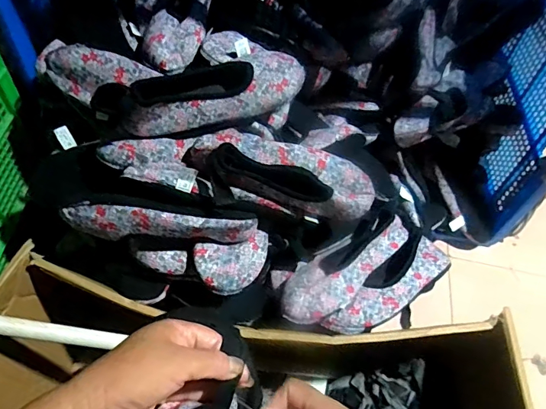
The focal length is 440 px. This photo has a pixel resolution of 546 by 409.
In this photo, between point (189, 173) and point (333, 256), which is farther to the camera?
point (333, 256)

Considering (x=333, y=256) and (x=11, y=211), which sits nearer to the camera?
(x=333, y=256)

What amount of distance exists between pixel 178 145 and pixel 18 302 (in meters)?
0.34

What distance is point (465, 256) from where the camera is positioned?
1.09 meters

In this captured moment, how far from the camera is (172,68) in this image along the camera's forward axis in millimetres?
673

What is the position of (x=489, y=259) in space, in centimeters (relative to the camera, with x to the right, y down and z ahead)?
(52.4, 13.2, 106.7)

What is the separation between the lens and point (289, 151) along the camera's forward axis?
60.0 cm

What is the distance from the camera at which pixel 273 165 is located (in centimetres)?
59.4

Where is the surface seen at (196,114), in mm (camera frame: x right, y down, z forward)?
(-105, -124, 602)

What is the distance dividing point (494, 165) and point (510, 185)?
7.6 centimetres

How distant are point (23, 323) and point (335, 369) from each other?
51.6 centimetres

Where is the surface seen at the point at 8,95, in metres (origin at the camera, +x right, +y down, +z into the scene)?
(-0.466, -0.192, 0.767)

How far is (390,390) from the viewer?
2.490 feet

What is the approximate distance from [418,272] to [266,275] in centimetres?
24.3

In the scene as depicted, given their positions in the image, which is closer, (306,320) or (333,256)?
(306,320)

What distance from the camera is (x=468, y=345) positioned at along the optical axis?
67.5 cm

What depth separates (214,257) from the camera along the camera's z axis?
608 mm

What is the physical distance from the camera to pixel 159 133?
1.993 feet

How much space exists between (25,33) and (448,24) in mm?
927

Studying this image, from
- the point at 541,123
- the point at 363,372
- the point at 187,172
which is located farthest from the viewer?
the point at 541,123

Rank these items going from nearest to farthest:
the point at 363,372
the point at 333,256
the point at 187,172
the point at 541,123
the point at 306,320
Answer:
the point at 187,172, the point at 306,320, the point at 333,256, the point at 363,372, the point at 541,123

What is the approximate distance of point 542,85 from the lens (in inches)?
37.09

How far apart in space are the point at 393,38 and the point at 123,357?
84.5 centimetres
